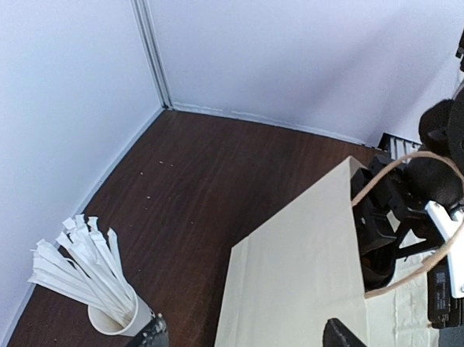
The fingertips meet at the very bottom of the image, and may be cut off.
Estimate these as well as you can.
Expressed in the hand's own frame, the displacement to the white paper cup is 22 centimetres left, 23 centimetres down and 16 centimetres forward.
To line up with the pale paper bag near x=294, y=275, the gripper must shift right.
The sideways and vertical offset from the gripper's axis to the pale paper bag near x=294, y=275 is 4 centimetres right and 7 centimetres down.
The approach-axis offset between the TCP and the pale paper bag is 12 centimetres.
